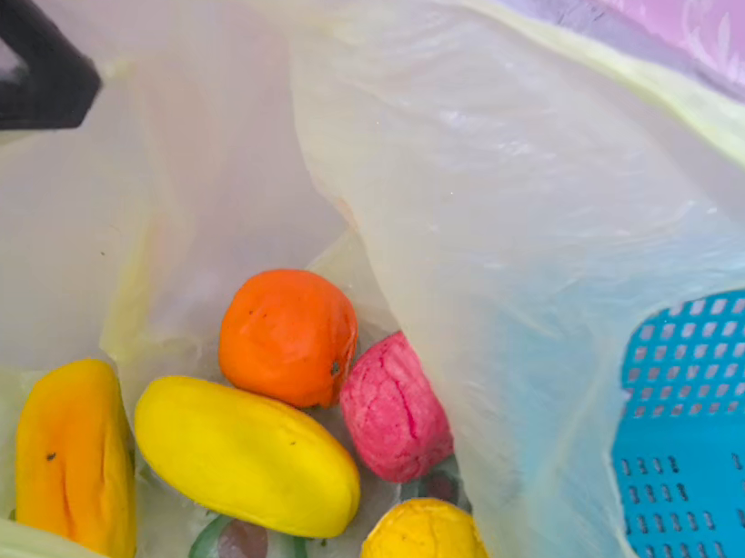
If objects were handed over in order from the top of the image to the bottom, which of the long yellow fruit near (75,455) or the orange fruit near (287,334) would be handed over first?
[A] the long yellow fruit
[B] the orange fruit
B
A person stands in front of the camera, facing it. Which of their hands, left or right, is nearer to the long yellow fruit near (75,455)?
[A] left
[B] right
B
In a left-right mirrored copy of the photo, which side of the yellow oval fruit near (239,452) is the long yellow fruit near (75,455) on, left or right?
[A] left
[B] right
B
